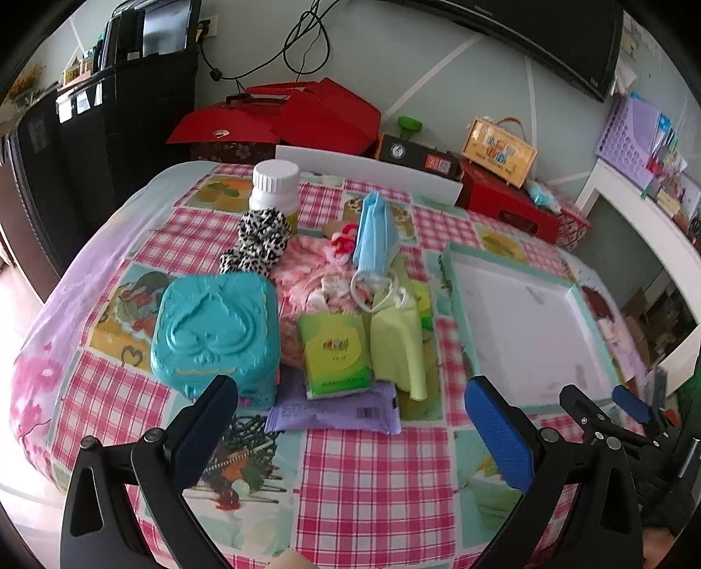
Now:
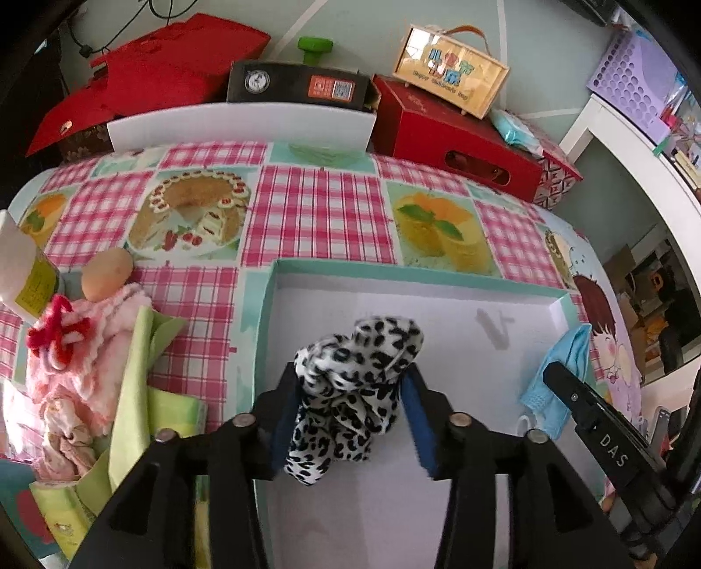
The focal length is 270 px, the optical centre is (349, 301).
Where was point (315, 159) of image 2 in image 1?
[436, 206]
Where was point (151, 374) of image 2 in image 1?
hidden
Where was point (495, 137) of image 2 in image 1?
[528, 200]
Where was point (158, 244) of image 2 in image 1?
hidden
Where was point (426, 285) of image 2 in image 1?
[504, 267]
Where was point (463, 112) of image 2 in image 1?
[507, 183]
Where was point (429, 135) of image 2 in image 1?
[489, 199]
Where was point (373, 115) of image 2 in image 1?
[461, 184]
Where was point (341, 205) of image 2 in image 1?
[456, 231]
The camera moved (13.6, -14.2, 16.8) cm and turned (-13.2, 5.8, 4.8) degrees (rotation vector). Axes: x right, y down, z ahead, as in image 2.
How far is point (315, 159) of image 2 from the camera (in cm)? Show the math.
In image 1: (436, 206)
Lens distortion: too large to triangulate
Estimated depth ≈ 25.9 cm
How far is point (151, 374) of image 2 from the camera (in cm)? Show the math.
In image 1: hidden, so can't triangulate
Estimated depth ≈ 13.5 cm
